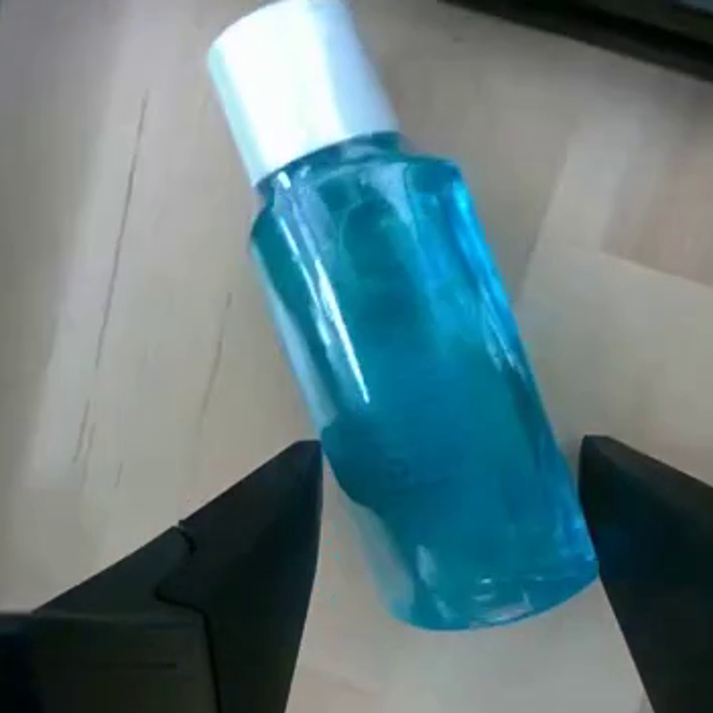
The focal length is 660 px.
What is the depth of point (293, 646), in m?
0.088
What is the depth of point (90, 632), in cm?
4.2
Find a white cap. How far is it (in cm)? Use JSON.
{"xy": [299, 86], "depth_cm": 8.9}
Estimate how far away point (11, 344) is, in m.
0.116
